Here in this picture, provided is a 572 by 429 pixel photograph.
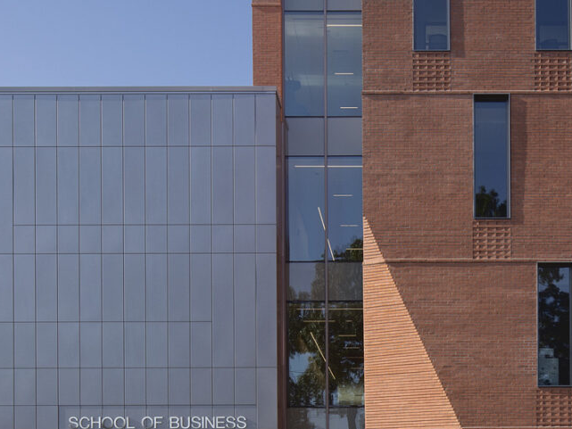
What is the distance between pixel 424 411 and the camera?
26.1 meters

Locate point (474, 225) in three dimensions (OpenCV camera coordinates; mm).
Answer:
(4303, 244, 26218)

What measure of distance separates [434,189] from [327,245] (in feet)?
22.5

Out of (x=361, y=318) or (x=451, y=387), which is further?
(x=361, y=318)

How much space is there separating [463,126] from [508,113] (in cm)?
108

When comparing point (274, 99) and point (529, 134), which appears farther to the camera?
point (274, 99)

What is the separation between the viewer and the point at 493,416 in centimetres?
2561

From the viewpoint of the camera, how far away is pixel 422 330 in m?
26.2

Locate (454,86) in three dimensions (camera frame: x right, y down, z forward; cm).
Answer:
(389, -294, 2647)

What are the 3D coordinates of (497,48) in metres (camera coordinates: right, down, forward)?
(4.88, -3.84, 26.40)

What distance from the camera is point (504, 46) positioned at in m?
26.4

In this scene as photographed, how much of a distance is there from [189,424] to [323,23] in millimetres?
11836

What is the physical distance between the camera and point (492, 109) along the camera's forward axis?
86.8ft

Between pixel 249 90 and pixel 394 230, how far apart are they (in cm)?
817

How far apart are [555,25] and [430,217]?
5359mm

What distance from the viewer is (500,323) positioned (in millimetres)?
25889

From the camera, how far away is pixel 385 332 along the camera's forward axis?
87.4 feet

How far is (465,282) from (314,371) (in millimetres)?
7771

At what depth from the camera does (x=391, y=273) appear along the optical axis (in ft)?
86.8

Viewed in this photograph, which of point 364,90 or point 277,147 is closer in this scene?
point 364,90

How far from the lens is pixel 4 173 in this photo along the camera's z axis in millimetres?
33643
